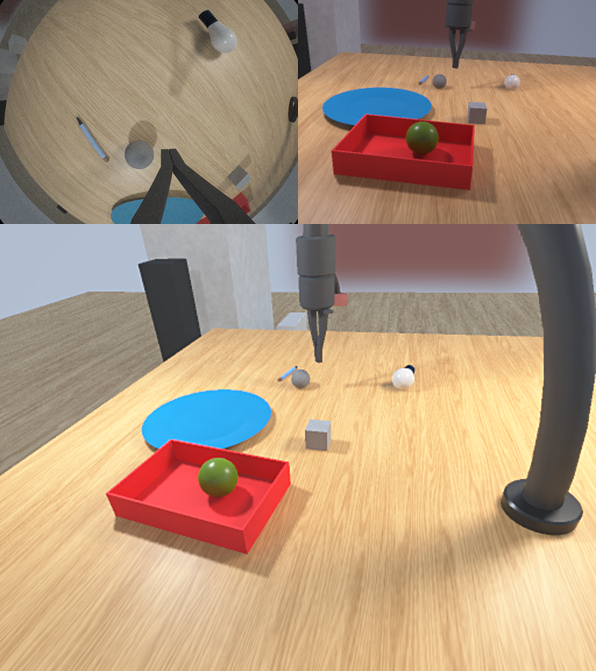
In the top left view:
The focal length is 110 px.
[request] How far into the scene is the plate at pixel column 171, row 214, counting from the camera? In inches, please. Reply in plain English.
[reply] From the viewpoint of this photo, the plate at pixel column 171, row 214 is 7.9 inches away.
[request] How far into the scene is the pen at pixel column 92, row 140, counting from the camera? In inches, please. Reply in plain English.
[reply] From the viewpoint of this photo, the pen at pixel column 92, row 140 is 6.7 inches away.
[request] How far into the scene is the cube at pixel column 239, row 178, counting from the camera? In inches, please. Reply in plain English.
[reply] From the viewpoint of this photo, the cube at pixel column 239, row 178 is 6.2 inches away.
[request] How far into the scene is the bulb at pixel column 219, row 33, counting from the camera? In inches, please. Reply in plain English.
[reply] From the viewpoint of this photo, the bulb at pixel column 219, row 33 is 4.6 inches away.
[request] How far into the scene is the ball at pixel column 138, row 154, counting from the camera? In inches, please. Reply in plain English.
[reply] From the viewpoint of this photo, the ball at pixel column 138, row 154 is 5.4 inches away.
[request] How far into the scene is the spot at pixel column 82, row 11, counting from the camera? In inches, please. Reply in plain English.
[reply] From the viewpoint of this photo, the spot at pixel column 82, row 11 is 5.6 inches away.
